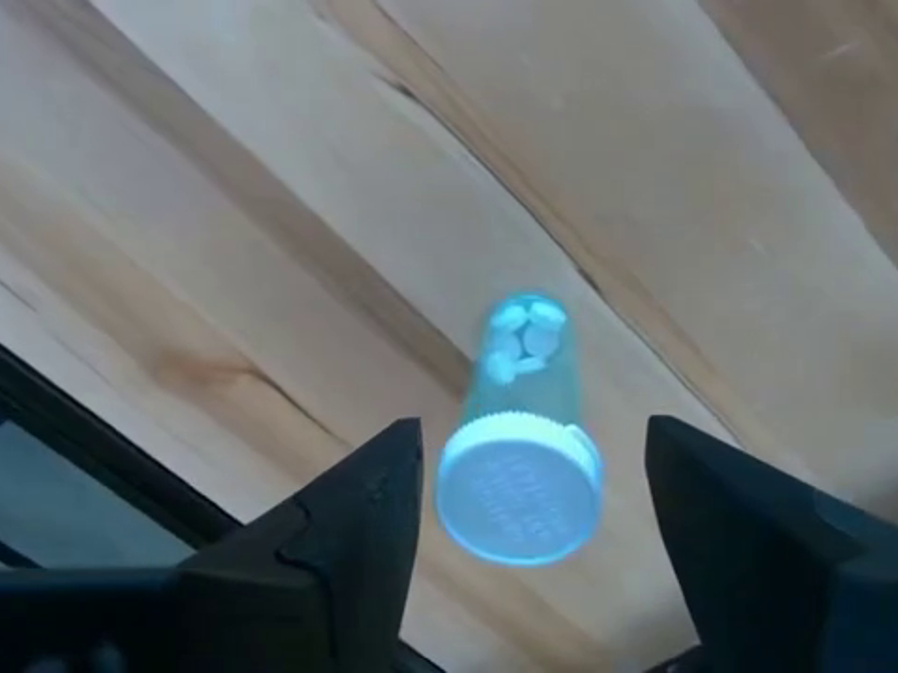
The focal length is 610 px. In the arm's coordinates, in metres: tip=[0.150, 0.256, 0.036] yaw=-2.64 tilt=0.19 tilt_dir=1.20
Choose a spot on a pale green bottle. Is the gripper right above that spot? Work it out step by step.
Pale green bottle: at (522, 440)
Spot straight below the gripper: (546, 439)
Offset right in the image ≈ -0.003 m
Offset up in the image ≈ 0.012 m
Image right, in the arm's axes = (cos(yaw), sin(yaw)) = (cos(-2.64), sin(-2.64)) = (-0.877, -0.481)
Image up, in the arm's axes = (-sin(yaw), cos(yaw)) = (0.481, -0.877)
Move = offset right · image right + offset up · image up = -0.003 · (-0.877, -0.481) + 0.012 · (0.481, -0.877) = (0.008, -0.009) m
Target = tip + move = (0.150, 0.256) + (0.008, -0.009) = (0.158, 0.247) m
Length of the move = √(0.008² + (-0.009)²) = 0.012 m
Lined up (within 0.02 m)? 0.012 < 0.02, so yes
